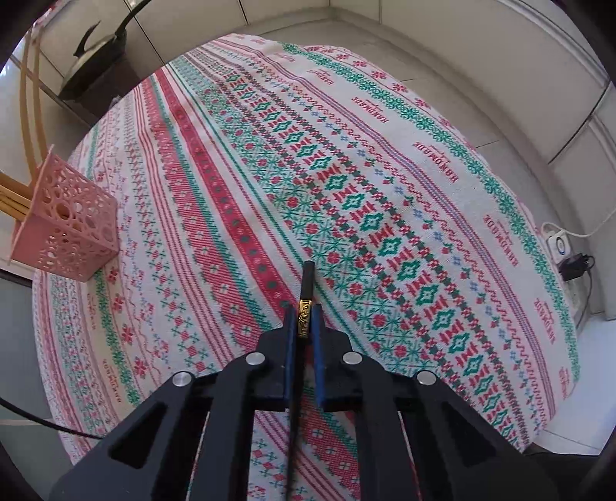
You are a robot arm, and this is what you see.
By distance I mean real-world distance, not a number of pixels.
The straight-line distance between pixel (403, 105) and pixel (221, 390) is 222 mm.
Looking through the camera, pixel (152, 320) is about 140 mm away.
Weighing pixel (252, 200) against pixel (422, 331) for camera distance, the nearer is pixel (422, 331).
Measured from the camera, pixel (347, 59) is 191 mm away.
